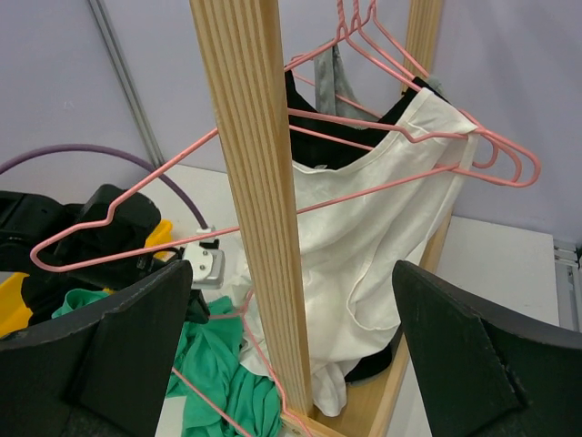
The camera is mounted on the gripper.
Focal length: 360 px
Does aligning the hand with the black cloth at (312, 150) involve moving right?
yes
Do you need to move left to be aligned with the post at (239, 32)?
yes
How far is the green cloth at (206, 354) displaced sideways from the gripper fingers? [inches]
left by 5.1 in
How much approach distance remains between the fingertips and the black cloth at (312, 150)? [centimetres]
approx. 29.0 cm
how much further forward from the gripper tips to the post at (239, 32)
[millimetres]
approx. 108 mm
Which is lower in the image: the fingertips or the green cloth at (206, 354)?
the green cloth at (206, 354)
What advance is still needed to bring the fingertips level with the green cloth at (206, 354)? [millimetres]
approx. 112 mm
